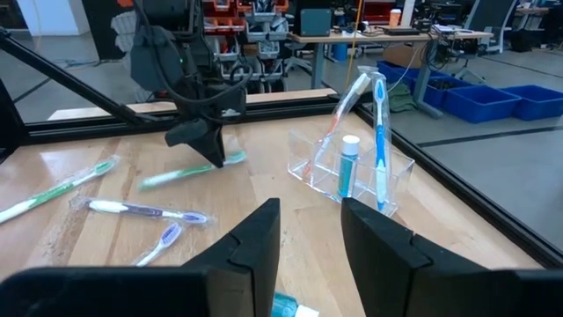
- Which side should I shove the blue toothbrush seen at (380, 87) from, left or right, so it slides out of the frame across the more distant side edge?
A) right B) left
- A)
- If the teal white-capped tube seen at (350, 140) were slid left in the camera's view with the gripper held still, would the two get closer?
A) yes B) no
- A)
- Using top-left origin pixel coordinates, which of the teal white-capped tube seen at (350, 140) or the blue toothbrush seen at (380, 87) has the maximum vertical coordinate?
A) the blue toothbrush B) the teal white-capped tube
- B)
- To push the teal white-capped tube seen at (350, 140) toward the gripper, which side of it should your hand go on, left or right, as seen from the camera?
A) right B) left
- A)
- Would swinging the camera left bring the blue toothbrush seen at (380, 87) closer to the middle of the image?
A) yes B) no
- B)
